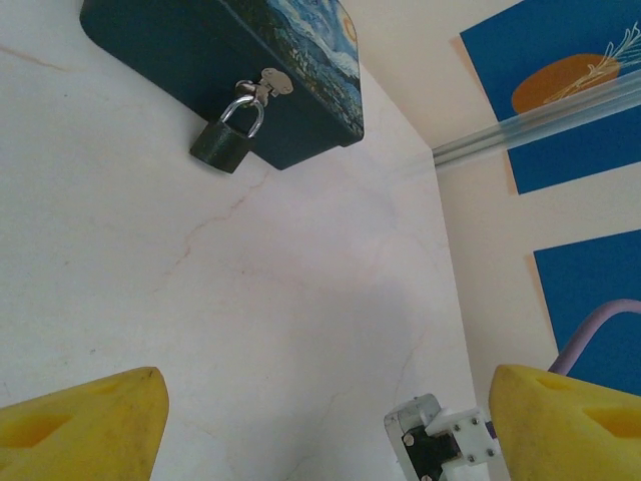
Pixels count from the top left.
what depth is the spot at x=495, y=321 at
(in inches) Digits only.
27.3
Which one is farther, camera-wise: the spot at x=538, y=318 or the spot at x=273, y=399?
spot at x=538, y=318
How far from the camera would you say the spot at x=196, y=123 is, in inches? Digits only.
10.0
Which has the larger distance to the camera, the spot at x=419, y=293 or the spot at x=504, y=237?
spot at x=504, y=237
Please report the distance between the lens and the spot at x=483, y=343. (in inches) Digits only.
27.3
